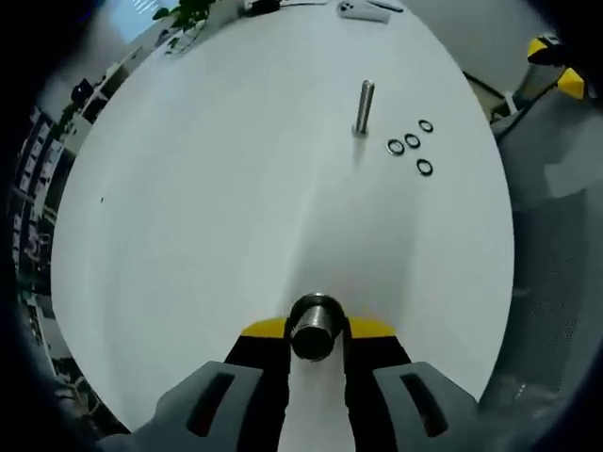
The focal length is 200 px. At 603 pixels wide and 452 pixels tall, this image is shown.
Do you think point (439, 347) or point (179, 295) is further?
point (179, 295)

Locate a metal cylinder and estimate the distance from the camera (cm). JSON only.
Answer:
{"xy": [315, 326], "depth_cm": 7.8}

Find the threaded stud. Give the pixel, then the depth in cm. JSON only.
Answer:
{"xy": [364, 106], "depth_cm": 13.8}

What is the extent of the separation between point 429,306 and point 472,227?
0.088m

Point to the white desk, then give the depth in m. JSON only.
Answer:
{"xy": [188, 207], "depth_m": 0.168}

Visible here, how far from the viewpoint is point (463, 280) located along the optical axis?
138mm

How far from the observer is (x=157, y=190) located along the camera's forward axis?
0.581ft

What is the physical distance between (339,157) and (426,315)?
0.512ft

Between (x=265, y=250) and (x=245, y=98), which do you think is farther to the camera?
(x=245, y=98)

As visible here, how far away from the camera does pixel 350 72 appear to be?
0.203 meters

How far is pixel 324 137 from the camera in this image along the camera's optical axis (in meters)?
0.176

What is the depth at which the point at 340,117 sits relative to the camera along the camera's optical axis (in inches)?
7.15

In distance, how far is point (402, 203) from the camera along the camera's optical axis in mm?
157

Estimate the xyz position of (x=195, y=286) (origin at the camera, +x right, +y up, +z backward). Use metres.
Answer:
(-0.106, -0.051, -0.150)

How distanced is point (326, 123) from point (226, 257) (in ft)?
0.517

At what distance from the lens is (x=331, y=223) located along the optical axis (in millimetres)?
156

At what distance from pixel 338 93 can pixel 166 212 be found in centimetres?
23.3

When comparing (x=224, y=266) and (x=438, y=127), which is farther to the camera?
(x=438, y=127)

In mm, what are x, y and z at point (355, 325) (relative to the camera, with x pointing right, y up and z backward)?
(21, -48, -91)

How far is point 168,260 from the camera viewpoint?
6.19 inches
